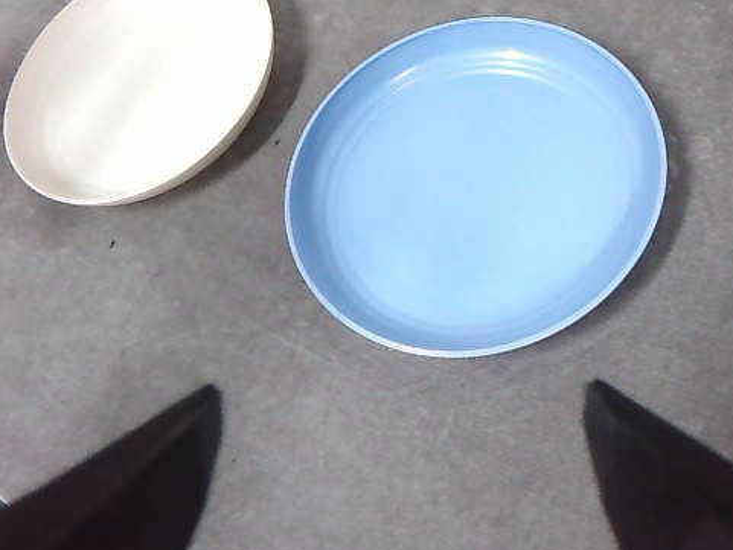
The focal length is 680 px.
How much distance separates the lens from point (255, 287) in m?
0.399

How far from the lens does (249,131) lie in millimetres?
445

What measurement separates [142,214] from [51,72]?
137mm

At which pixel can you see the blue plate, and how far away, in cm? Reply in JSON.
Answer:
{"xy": [474, 185], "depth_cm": 37.3}

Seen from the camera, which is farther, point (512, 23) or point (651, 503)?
point (512, 23)

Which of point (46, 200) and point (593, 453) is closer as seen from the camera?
point (593, 453)

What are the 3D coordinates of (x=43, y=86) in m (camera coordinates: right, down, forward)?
(-0.224, -0.132, 0.486)

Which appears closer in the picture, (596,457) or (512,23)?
(596,457)

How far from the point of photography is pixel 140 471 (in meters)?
0.094

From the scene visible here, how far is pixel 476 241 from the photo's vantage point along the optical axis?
36.0 centimetres

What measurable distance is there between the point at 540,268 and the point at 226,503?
0.197 m

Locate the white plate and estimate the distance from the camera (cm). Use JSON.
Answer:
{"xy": [139, 75], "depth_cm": 48.5}

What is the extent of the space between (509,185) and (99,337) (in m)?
0.255

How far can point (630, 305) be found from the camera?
0.329m

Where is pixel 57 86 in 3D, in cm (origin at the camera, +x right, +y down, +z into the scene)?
(-21.6, -13.2, 48.8)

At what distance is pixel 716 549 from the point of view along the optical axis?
0.080 metres

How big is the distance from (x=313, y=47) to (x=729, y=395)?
32.3 centimetres

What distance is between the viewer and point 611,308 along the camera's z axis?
331 mm

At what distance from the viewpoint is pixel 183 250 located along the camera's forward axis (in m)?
0.424
